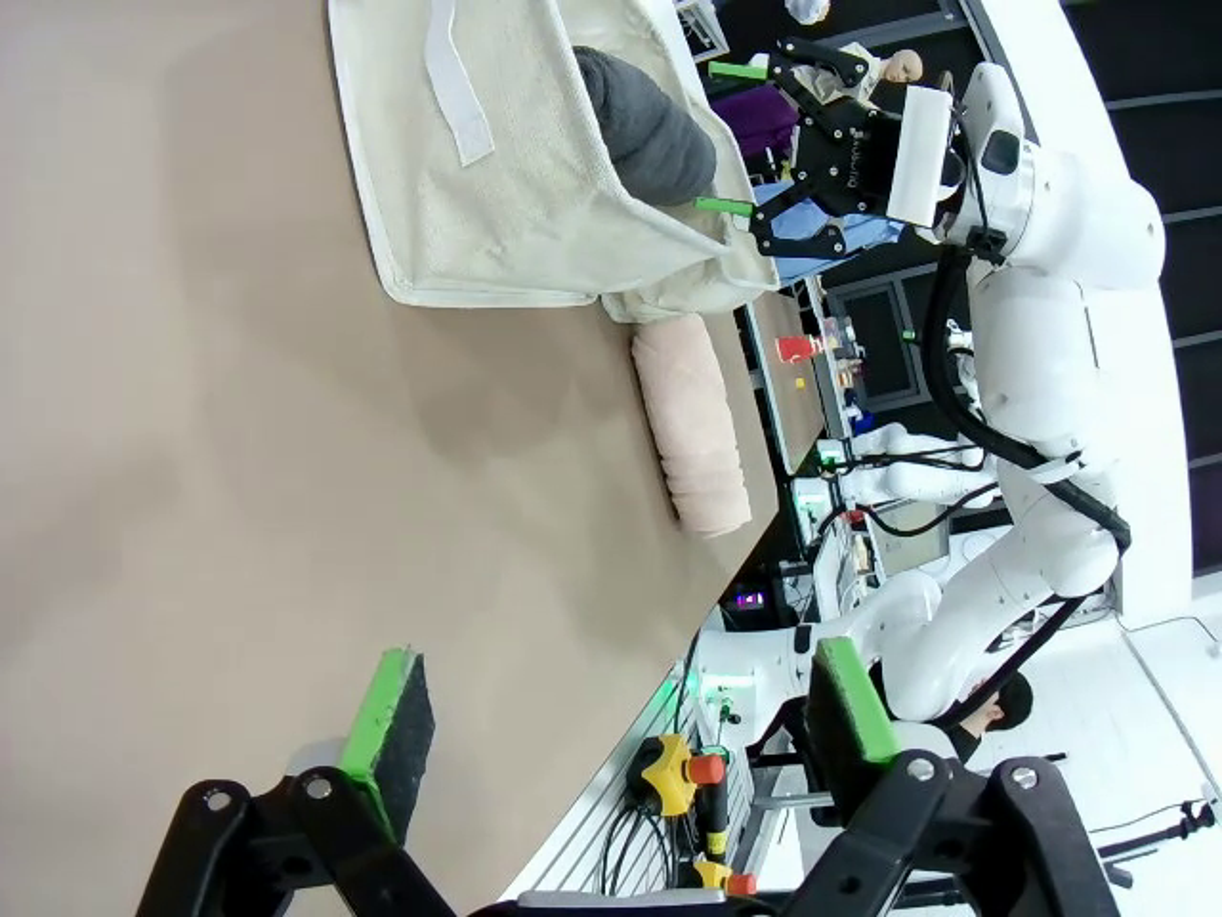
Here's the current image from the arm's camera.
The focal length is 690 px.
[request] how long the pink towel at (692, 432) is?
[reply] 20.9 cm
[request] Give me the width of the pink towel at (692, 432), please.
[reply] 7.8 cm
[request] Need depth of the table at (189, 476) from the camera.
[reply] 22.4 cm
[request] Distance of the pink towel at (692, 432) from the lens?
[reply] 64.3 cm
